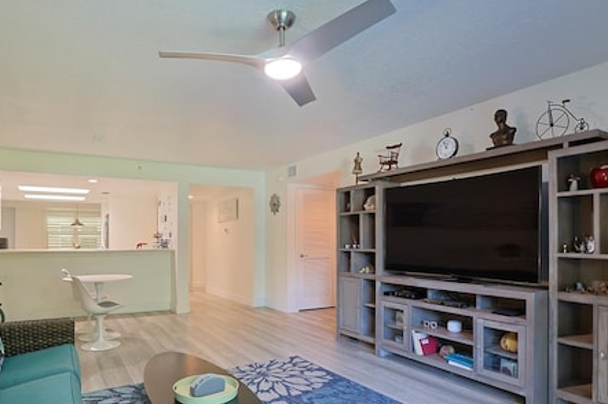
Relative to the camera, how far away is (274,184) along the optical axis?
22.1ft

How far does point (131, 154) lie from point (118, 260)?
5.92 feet

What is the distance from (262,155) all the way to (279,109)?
80.1 inches

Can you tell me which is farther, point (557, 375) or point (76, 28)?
point (557, 375)

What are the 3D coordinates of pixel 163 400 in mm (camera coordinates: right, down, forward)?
(-740, 1042, 1895)

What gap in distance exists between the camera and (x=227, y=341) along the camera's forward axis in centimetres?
434

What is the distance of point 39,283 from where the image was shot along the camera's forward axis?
5.31 m

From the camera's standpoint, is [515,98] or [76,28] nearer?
[76,28]

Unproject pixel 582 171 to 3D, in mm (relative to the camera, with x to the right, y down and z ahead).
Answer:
(2022, -210, 3095)

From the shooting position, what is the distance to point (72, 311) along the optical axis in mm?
5530

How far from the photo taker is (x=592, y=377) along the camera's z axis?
273cm

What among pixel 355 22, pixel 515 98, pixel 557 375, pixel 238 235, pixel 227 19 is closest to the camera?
pixel 355 22

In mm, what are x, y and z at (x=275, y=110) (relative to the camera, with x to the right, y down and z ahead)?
(-289, -867, 3814)

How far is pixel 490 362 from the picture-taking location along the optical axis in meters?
3.08

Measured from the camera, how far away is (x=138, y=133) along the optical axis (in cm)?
443

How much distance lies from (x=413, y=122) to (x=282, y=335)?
2.86 meters

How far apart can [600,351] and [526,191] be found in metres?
1.16

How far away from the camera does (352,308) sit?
4371mm

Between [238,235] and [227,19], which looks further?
[238,235]

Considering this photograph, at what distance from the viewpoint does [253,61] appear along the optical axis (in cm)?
213

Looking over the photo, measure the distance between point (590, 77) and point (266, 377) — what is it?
340 cm

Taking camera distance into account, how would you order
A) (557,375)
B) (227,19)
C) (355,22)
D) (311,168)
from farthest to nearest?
(311,168)
(557,375)
(227,19)
(355,22)

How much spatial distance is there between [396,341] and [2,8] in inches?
154
